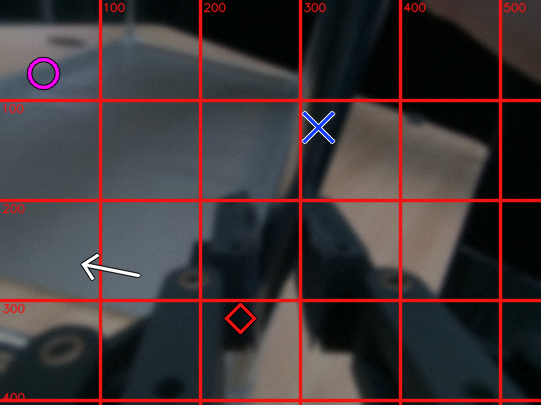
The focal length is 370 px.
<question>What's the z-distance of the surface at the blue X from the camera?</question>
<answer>7.4 centimetres</answer>
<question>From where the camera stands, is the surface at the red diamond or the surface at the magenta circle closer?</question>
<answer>The surface at the red diamond</answer>
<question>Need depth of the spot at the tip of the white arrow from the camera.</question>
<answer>17.4 centimetres</answer>
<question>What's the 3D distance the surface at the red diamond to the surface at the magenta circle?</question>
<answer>39.0 centimetres</answer>
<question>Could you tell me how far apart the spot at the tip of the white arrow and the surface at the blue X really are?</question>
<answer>15.0 centimetres</answer>
